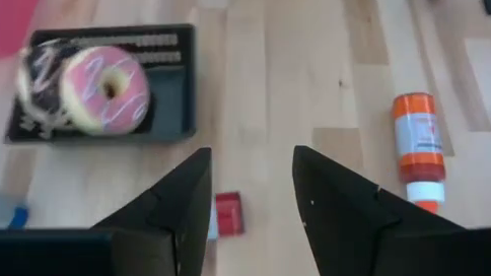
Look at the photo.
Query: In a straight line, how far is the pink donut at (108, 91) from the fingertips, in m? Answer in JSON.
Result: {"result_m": 0.211}
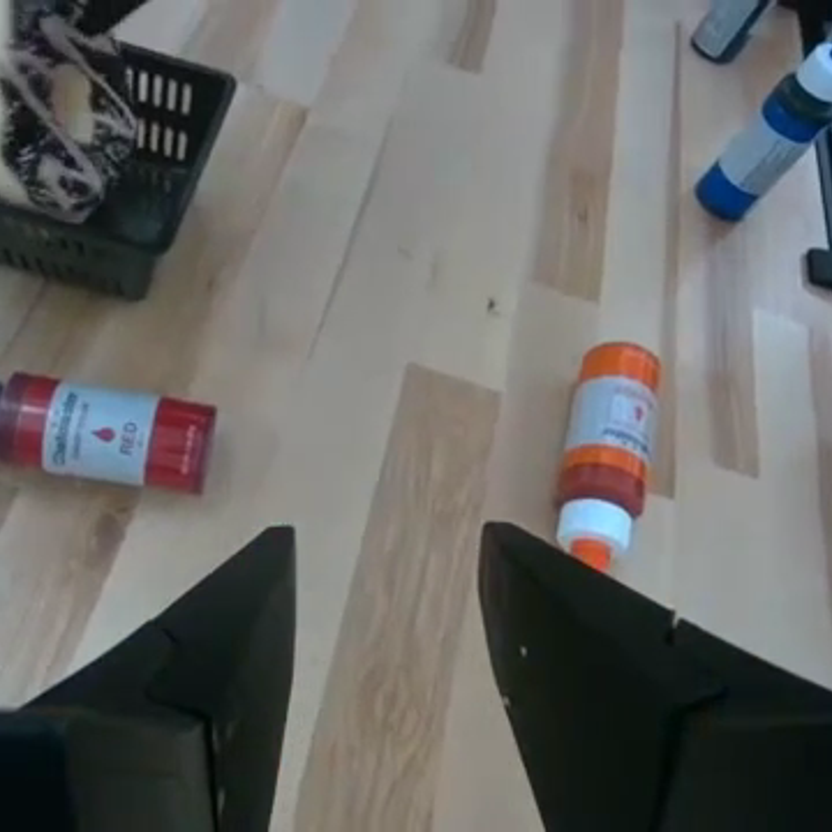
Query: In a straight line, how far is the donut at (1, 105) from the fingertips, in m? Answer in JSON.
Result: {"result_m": 0.261}
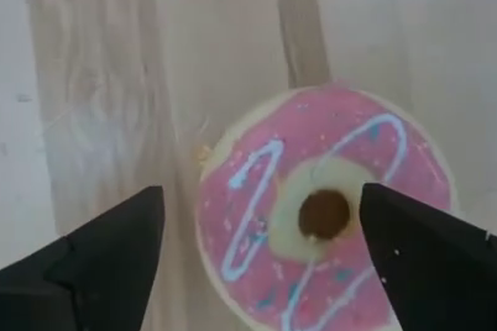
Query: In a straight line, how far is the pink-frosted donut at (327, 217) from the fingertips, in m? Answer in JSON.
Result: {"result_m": 0.023}
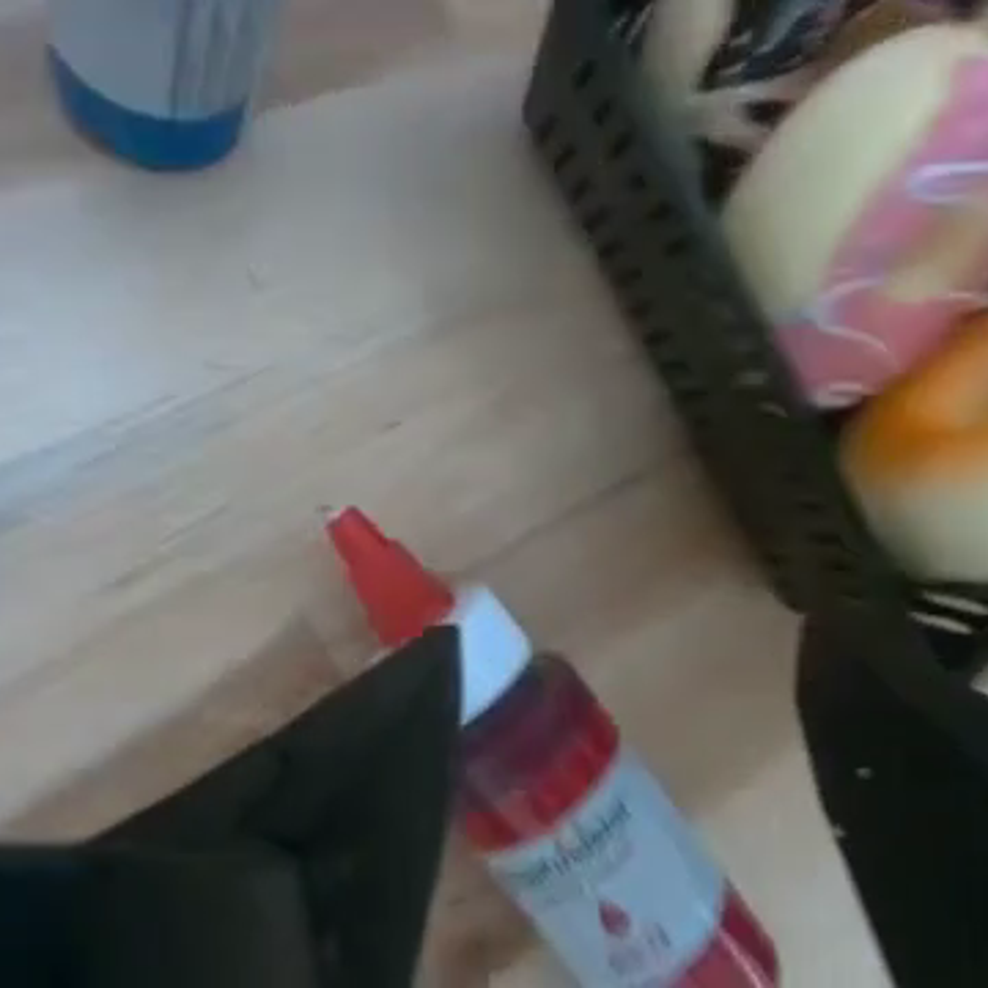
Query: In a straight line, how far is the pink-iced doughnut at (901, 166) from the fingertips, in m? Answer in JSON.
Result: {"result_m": 0.098}
